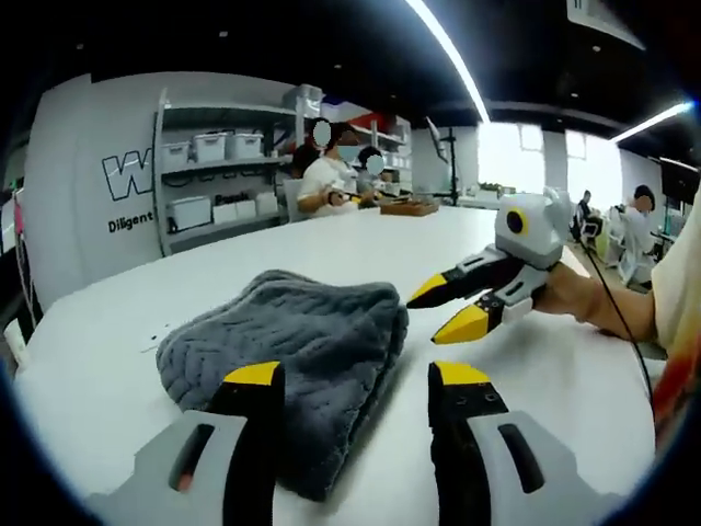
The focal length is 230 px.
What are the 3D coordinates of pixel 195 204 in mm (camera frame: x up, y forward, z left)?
(533, 1707, 1456)

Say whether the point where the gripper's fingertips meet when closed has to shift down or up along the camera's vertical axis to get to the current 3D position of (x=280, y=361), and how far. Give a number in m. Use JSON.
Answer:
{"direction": "down", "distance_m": 0.024}

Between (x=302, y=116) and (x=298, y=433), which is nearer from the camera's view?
(x=298, y=433)

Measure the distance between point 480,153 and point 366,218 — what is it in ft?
16.394

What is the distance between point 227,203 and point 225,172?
364 mm

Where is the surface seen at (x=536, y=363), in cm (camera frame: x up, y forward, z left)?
(-10.5, 17.1, -18.9)

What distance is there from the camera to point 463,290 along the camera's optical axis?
222 millimetres

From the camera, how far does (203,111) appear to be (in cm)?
143.0

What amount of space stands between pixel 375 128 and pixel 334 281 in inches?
146.16

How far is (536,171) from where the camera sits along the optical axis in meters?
3.703

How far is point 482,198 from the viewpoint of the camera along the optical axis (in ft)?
9.538

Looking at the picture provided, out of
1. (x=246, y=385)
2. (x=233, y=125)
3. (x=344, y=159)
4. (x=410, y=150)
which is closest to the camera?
(x=246, y=385)

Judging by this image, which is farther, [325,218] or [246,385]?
[325,218]

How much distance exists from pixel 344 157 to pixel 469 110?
455.1 cm

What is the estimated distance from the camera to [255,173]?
8.393 ft

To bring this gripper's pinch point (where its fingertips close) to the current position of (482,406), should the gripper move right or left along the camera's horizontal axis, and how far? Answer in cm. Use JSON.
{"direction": "right", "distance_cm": 5.0}

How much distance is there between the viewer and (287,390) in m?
0.129

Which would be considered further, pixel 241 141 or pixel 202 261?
pixel 241 141

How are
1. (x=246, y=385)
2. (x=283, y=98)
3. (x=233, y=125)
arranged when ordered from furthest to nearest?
(x=283, y=98) > (x=233, y=125) > (x=246, y=385)

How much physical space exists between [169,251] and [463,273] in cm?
200.1

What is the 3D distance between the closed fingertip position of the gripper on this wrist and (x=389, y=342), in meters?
0.067

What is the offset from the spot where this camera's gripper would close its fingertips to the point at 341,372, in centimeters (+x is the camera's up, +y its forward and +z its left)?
(-2.5, 2.4, 0.7)

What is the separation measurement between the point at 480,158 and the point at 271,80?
4.673 m

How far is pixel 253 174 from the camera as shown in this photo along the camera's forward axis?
8.319 feet

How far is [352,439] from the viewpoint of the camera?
0.362ft

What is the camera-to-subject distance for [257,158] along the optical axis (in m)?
1.912

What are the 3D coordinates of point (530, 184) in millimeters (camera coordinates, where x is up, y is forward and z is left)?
(1747, 3880, -3916)
